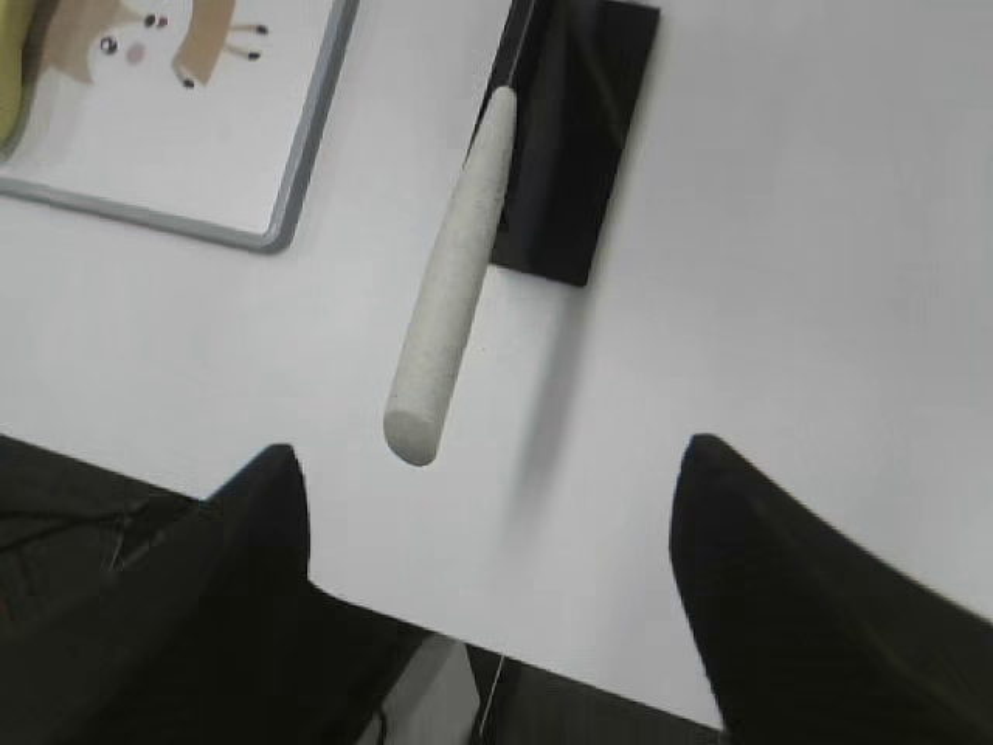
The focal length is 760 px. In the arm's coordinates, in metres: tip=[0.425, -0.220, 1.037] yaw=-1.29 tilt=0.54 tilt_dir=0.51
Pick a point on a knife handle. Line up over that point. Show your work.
Knife handle: pixel (452, 280)
Where the gripper would land: (552, 443)
Offset right in the picture ≈ -0.026 m
Offset up in the picture ≈ 0.057 m
Picture right, in the arm's axes = (cos(yaw), sin(yaw)) = (cos(-1.29), sin(-1.29)) = (0.277, -0.961)
Picture up, in the arm's axes = (-sin(yaw), cos(yaw)) = (0.961, 0.277)
Move = offset right × picture right + offset up × picture up = -0.026 × (0.277, -0.961) + 0.057 × (0.961, 0.277) = (0.048, 0.041) m
Target = tip + move = (0.425, -0.220) + (0.048, 0.041) = (0.473, -0.179) m
Distance to move = √(0.048² + 0.041²) = 0.063 m
Lined up before moving (within 0.02 m)? 0.063 ≥ 0.02, so no
